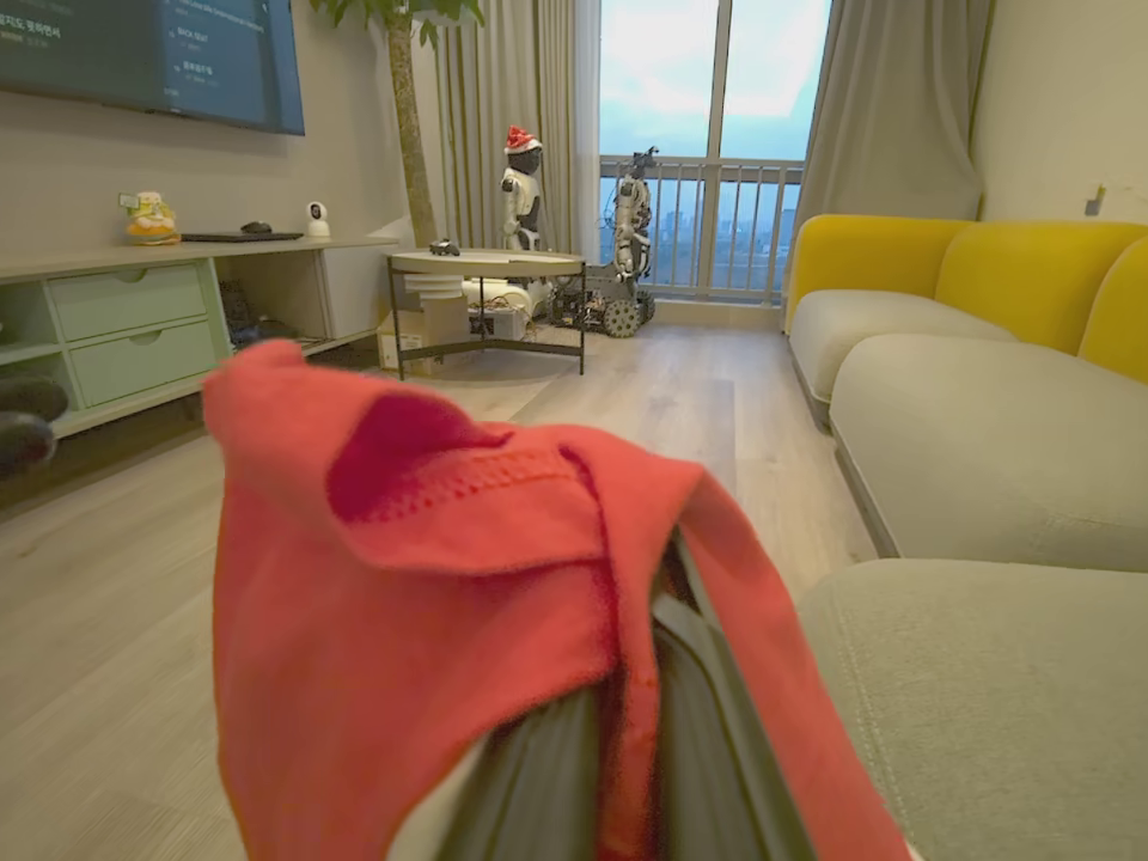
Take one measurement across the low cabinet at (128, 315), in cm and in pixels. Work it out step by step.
Physical size ≈ 38.3 cm
Endpoints: (119, 249), (141, 409)
Size in the image = √((141 - 119)² + (409 - 249)²) = 162 px
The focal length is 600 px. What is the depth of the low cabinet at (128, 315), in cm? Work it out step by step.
Depth = focal length · physical size / size in the image = 600 · 38.3 / 162 = 141.9 cm
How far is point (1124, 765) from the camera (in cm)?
30.4
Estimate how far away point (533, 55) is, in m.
3.421
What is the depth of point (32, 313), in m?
1.236
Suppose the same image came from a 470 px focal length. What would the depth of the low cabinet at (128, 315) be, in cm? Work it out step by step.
Depth = focal length · physical size / size in the image = 470 · 38.3 / 162 = 111.1 cm
